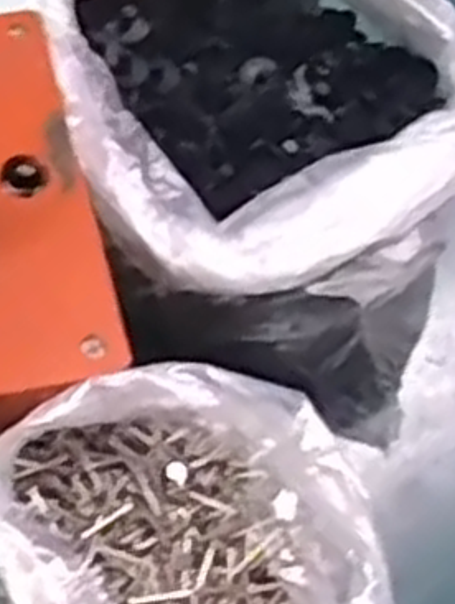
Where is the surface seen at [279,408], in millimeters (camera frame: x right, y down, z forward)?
(15, 32, 366)

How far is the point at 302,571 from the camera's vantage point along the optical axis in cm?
34.6

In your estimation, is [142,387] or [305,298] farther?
[305,298]

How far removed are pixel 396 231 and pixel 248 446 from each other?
113 mm

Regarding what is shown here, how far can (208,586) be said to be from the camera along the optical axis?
0.349 meters

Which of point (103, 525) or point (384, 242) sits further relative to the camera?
point (384, 242)

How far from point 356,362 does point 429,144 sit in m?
0.095

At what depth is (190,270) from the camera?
1.309 feet

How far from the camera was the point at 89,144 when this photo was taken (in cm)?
41.1

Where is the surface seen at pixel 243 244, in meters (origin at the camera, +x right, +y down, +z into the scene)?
(0.005, -0.020, 0.408)

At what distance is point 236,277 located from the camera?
0.400 metres

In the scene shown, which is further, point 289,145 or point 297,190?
point 289,145

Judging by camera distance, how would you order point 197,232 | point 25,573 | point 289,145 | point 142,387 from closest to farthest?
point 25,573 < point 142,387 < point 197,232 < point 289,145

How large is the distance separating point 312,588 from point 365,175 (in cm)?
15.8

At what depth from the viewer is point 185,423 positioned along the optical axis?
37.0cm

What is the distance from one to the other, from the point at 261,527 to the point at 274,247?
101mm

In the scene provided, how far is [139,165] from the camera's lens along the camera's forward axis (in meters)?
0.411

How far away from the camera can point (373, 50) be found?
50.4 centimetres

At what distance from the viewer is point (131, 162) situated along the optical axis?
41.1 cm

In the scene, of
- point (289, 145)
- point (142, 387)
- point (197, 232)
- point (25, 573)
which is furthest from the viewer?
point (289, 145)

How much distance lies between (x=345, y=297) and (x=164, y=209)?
7.2 centimetres

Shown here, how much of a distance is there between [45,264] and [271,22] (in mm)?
205

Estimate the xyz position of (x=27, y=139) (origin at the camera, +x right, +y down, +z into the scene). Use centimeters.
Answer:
(-6.9, -5.6, 38.9)
